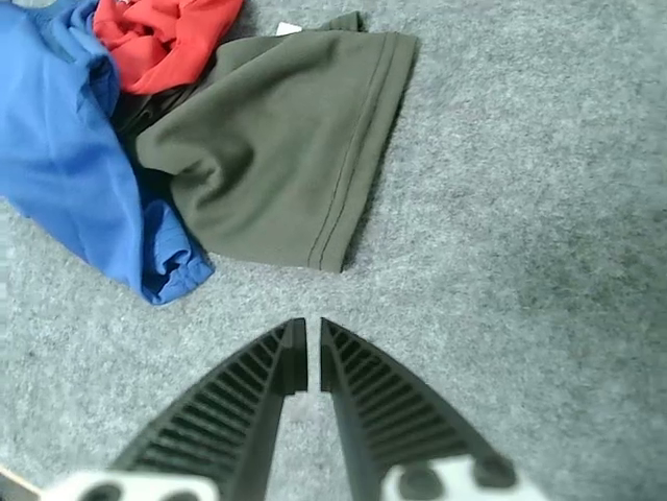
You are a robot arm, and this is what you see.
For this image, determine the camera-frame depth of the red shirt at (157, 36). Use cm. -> 29.1
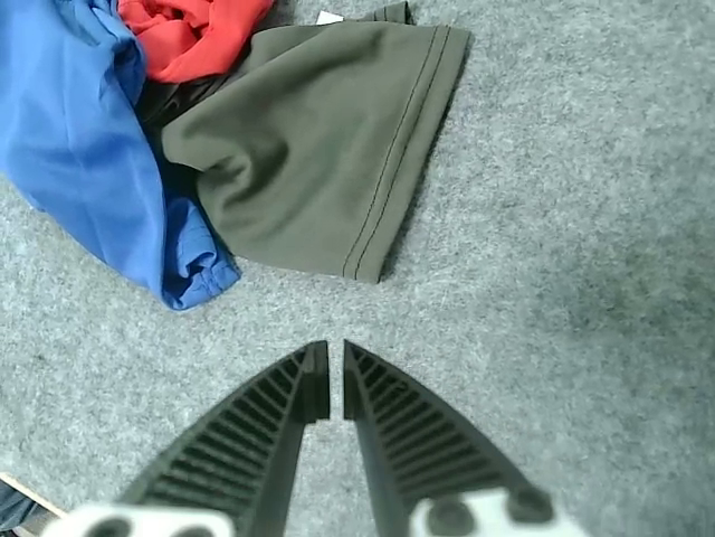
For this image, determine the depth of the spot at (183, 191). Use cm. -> 29.3
